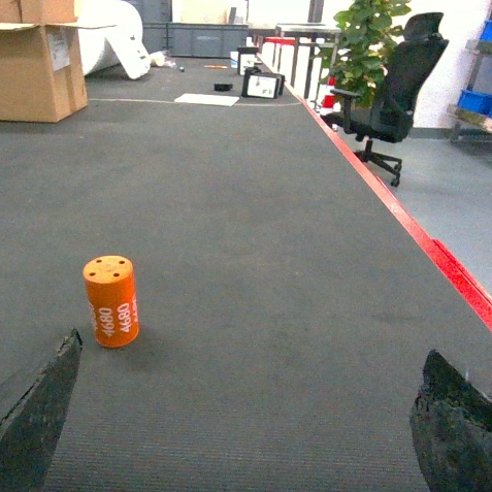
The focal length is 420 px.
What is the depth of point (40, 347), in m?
0.405
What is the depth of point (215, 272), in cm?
52.8
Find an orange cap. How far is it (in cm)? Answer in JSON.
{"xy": [111, 301], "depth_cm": 37.6}
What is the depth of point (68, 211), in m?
0.679
